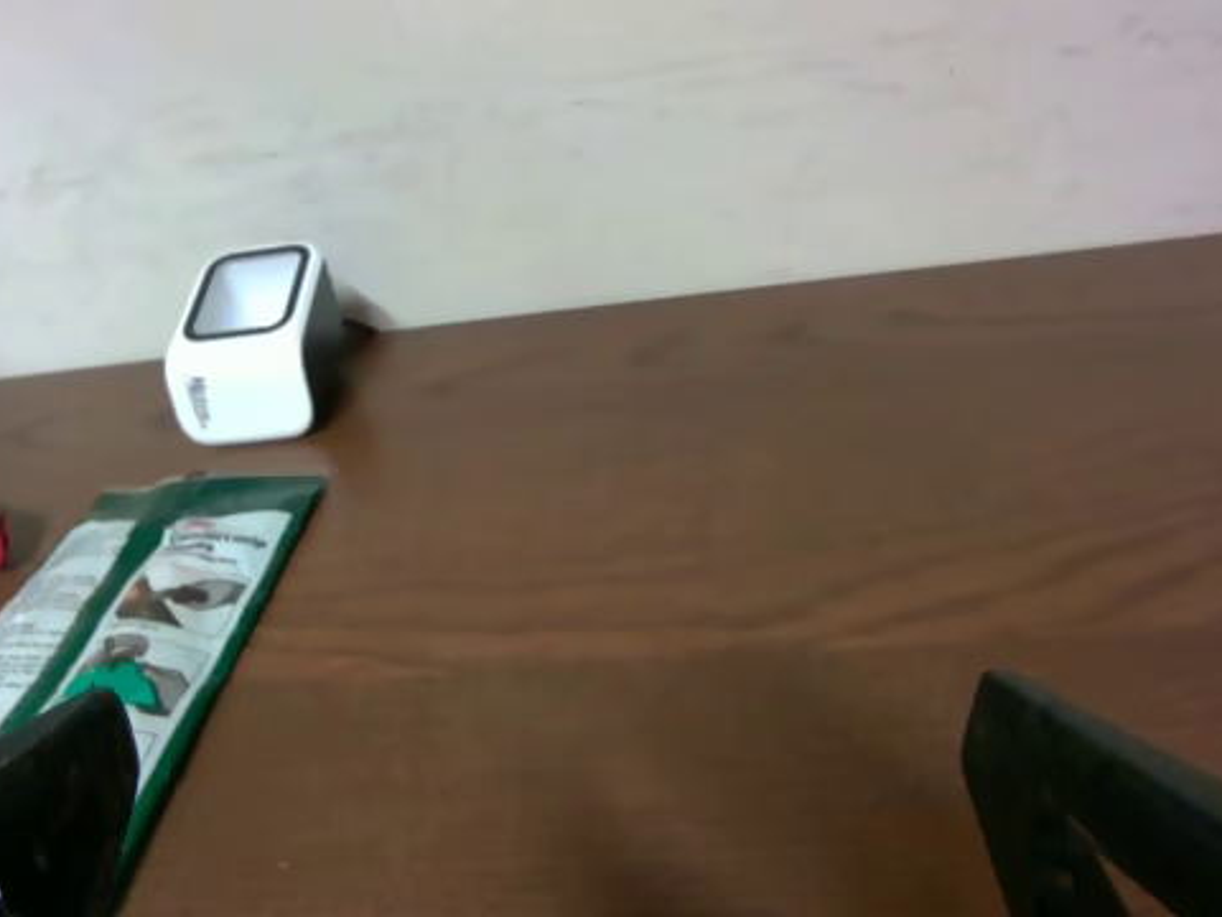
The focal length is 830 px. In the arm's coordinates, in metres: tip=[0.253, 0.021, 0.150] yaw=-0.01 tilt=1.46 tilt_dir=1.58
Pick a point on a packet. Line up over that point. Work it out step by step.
Packet: at (131, 615)
Going straight down, the gripper lands: below the picture
Offset right in the picture ~ -0.204 m
Offset up in the picture ~ 0.209 m
Picture right, in the arm's axes = (cos(yaw), sin(yaw)) = (cos(-0.01), sin(-0.01)) = (1.000, -0.010)
Picture up, in the arm's axes = (-sin(yaw), cos(yaw)) = (0.010, 1.000)
Move = offset right * picture right + offset up * picture up = -0.204 * (1.000, -0.010) + 0.209 * (0.010, 1.000) = (-0.202, 0.211) m
New position = tip + move = (0.253, 0.021) + (-0.202, 0.211) = (0.051, 0.232) m
Length of the move = sqrt((-0.202)**2 + 0.211**2) = 0.292 m
Lined up before moving (within 0.02 m)? 0.292 >= 0.02, so no
